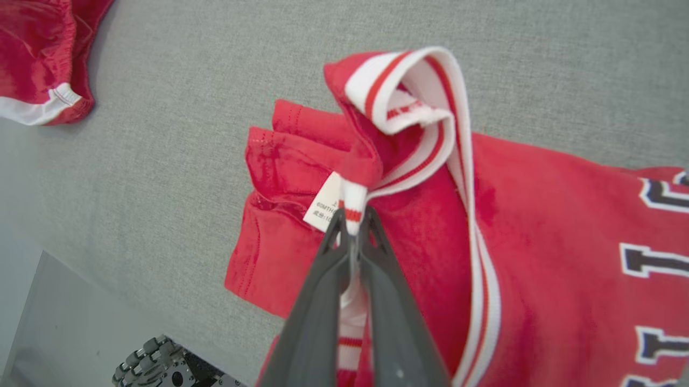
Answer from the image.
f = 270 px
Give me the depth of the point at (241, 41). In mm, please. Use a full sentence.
The camera is separated from the point at (241, 41) by 231 mm.
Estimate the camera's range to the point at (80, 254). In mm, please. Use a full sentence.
Seen from the camera, the point at (80, 254) lies at a depth of 278 mm.
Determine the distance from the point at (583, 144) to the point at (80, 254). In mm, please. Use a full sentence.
A string stretched from the point at (583, 144) to the point at (80, 254) would measure 456 mm.
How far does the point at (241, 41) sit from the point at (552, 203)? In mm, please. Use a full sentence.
The vector from the point at (552, 203) to the point at (241, 41) has a length of 258 mm.
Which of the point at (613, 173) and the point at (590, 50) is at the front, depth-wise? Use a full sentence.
Between the point at (613, 173) and the point at (590, 50), the one closer to the camera is the point at (613, 173).
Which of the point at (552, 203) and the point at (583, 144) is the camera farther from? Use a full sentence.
In this photo, of the point at (552, 203) and the point at (583, 144), the more distant one is the point at (583, 144).
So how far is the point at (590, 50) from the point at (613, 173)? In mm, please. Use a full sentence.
distance from the point at (590, 50) to the point at (613, 173) is roughly 85 mm
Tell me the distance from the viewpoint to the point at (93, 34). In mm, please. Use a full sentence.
In camera coordinates, the point at (93, 34) has a depth of 307 mm.
